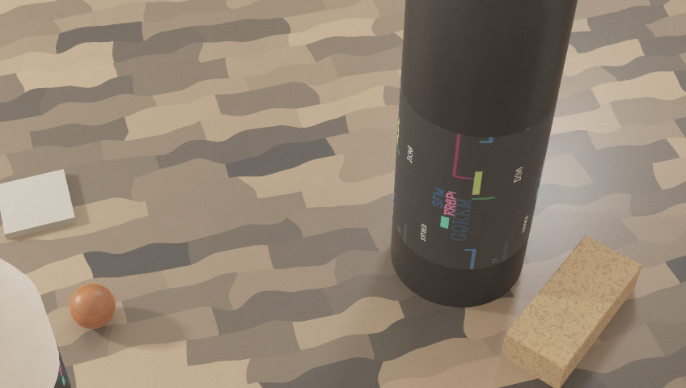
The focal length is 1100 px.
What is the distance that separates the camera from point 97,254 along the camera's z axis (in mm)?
729

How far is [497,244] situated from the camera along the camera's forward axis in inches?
25.93

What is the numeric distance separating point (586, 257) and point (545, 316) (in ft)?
0.183

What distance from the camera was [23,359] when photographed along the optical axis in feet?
1.489

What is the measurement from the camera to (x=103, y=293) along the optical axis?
676 mm

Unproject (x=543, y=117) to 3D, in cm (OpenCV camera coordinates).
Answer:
(10.8, -4.1, 59.3)

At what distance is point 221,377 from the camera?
0.666 meters

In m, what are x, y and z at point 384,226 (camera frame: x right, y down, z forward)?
(0.028, 0.022, 0.746)

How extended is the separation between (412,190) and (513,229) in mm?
66

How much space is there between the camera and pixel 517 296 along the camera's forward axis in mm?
707

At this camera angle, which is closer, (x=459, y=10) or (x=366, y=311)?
(x=459, y=10)

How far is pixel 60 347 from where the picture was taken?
2.231 ft

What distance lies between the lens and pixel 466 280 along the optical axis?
68.0 cm

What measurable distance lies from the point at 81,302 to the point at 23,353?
219 millimetres

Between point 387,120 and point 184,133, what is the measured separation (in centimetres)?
15.0

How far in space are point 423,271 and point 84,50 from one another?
0.349m

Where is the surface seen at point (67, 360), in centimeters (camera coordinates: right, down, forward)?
(-16.9, 10.2, 67.3)

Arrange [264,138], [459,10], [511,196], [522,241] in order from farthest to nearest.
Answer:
1. [264,138]
2. [522,241]
3. [511,196]
4. [459,10]

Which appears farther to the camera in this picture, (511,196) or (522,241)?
(522,241)

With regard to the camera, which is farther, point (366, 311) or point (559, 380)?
point (366, 311)

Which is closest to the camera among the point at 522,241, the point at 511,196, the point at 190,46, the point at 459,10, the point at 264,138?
the point at 459,10

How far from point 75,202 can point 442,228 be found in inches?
10.56

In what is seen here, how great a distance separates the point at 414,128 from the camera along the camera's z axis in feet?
1.995
